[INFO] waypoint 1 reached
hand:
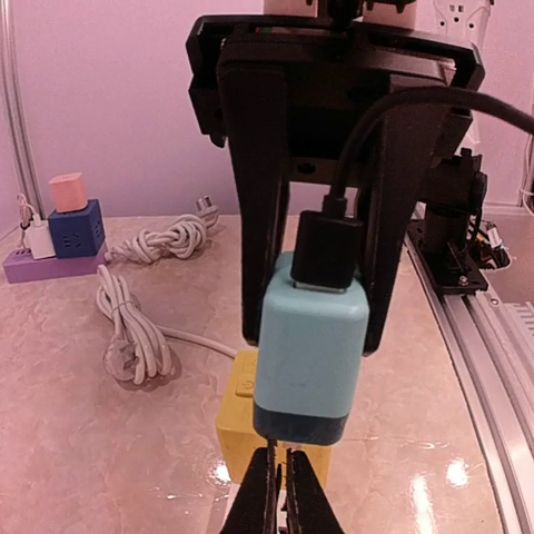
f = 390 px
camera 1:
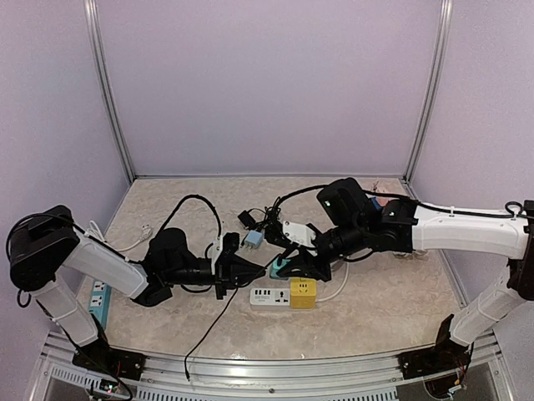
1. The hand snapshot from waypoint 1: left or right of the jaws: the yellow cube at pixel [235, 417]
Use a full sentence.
With respect to the fingers, the yellow cube at pixel [235, 417] is located on the left.
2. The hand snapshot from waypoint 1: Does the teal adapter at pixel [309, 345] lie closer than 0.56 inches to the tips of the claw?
no
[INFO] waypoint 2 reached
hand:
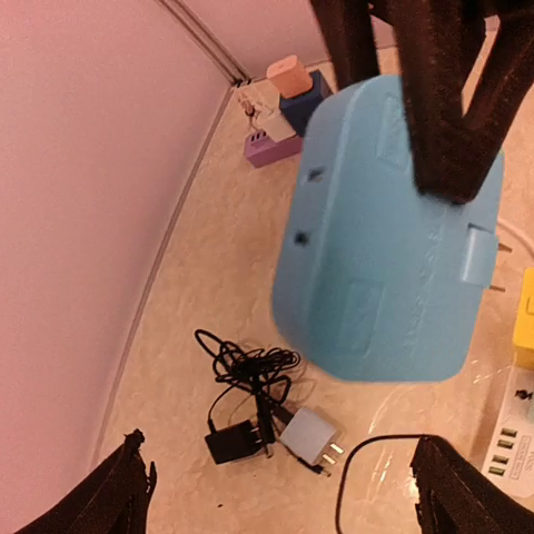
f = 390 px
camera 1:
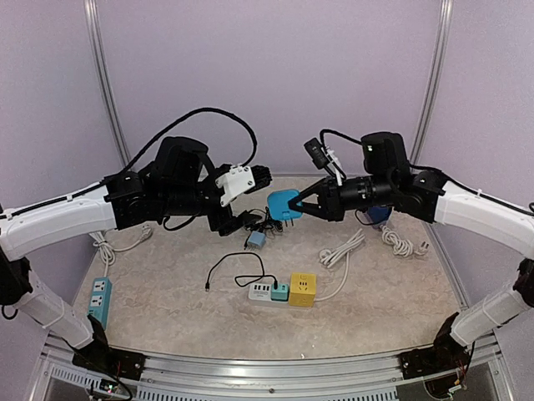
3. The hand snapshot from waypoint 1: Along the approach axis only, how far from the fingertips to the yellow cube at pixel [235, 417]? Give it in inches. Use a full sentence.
The remaining forward travel before the fingers are even with the yellow cube at pixel [235, 417] is 2.8 inches.
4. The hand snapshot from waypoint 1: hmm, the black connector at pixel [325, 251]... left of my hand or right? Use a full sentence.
Relative to the end effector, the black connector at pixel [325, 251] falls on the right.
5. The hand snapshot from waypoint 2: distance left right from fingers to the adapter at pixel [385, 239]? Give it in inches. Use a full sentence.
Relative to the jaws, the side-to-side position of the adapter at pixel [385, 239] is 0.8 inches right.
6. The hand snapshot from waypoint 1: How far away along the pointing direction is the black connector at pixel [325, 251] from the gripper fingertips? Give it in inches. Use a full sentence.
The forward distance from the fingertips along the tool axis to the black connector at pixel [325, 251] is 0.8 inches.
